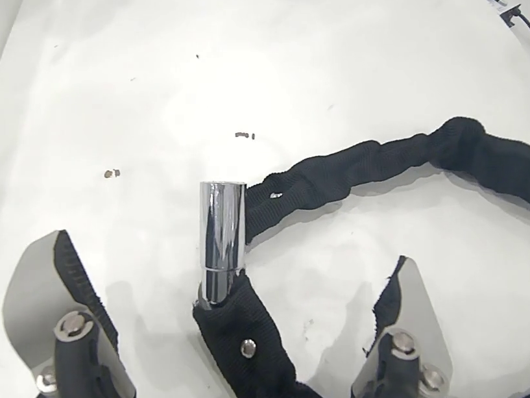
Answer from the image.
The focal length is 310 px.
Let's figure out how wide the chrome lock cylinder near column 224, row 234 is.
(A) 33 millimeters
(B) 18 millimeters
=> (B) 18 millimeters
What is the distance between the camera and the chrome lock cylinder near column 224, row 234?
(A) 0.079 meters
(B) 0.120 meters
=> (B) 0.120 meters
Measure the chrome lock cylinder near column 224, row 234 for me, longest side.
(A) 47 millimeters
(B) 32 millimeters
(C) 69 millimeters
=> (A) 47 millimeters
